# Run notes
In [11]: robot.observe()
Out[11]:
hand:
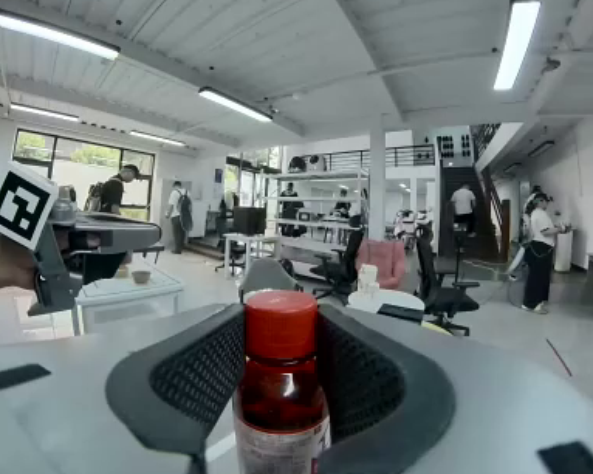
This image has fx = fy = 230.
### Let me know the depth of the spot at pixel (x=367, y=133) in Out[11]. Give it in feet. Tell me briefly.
12.2 ft, roughly.

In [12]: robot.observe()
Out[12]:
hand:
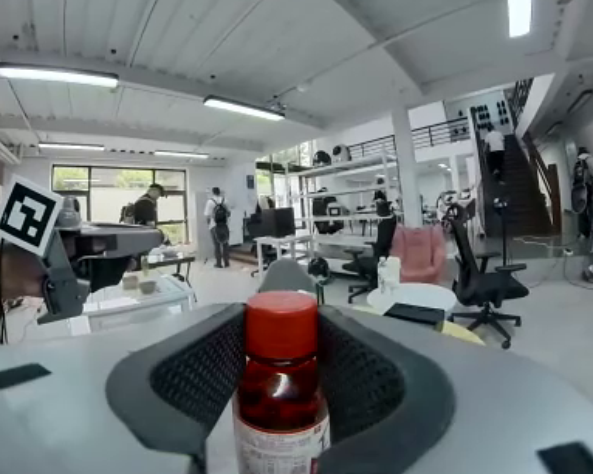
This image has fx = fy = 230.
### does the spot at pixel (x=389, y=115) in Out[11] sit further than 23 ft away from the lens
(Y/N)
N.

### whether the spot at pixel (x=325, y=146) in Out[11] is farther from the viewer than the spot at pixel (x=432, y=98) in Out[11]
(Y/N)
Y.

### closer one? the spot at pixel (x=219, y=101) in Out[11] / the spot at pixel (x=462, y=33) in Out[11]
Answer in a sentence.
The spot at pixel (x=462, y=33) in Out[11] is the nearer one.

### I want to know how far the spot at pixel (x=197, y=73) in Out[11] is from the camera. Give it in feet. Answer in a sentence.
The camera is 7.6 ft from the spot at pixel (x=197, y=73) in Out[11].

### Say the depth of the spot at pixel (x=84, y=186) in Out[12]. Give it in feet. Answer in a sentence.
It's 14.6 ft away.

